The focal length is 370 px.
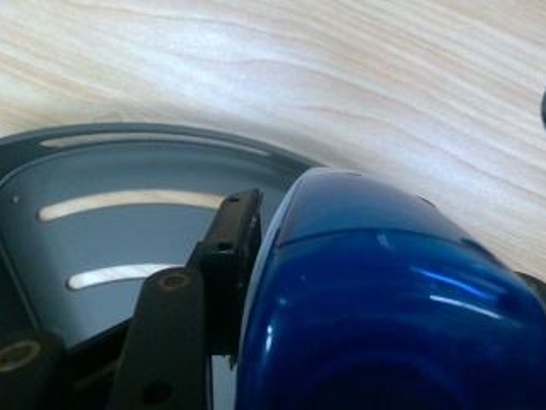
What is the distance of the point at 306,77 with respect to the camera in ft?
0.672

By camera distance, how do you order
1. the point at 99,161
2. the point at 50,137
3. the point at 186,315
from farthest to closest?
the point at 99,161 > the point at 50,137 > the point at 186,315

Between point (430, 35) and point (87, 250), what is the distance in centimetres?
22.3

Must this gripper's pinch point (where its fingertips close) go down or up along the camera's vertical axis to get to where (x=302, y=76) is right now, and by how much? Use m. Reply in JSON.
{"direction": "up", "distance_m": 0.080}

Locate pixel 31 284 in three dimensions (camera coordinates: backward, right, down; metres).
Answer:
(-0.201, -0.129, 0.043)

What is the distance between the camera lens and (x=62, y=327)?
0.659ft

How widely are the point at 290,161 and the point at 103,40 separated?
0.124m

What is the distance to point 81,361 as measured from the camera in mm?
68

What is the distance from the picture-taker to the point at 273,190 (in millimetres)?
202

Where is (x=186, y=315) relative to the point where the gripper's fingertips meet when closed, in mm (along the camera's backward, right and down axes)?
(46, -28, 11)

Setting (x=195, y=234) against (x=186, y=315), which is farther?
(x=195, y=234)

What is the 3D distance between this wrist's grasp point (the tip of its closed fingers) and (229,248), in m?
0.036

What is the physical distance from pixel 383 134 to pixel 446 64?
0.176ft

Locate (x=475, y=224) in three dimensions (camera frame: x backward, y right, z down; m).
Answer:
(-0.201, 0.113, 0.011)

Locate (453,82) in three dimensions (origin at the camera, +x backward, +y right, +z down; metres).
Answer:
(-0.204, 0.101, -0.068)

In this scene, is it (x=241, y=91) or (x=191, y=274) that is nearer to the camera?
(x=191, y=274)

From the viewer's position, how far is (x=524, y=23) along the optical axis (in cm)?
20.4

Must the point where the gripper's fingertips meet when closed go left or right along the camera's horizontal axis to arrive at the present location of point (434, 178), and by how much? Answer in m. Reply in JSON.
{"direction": "right", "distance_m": 0.077}

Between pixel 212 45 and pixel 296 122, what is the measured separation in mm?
63

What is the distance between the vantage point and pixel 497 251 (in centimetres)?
20.1

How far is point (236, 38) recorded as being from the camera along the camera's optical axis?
0.676 ft

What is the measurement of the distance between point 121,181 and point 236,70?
0.087m

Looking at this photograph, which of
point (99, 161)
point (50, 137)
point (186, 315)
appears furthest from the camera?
point (99, 161)

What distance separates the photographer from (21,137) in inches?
6.90

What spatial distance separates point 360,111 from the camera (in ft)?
0.669

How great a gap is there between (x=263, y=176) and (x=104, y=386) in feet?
0.481

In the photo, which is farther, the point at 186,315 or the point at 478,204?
the point at 478,204
